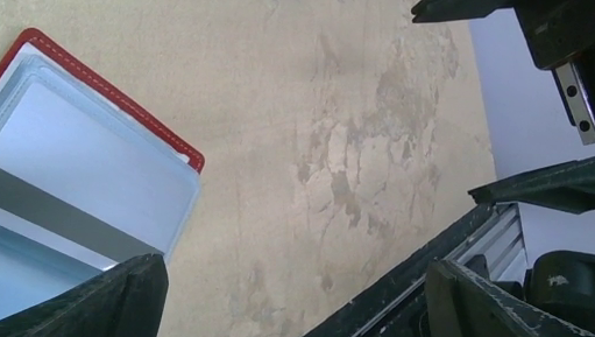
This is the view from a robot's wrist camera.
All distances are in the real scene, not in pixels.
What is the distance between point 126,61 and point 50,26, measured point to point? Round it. 4 cm
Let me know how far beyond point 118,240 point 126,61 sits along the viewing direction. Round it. 3 cm
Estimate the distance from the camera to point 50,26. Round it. 23 cm
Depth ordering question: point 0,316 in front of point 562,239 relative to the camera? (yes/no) yes
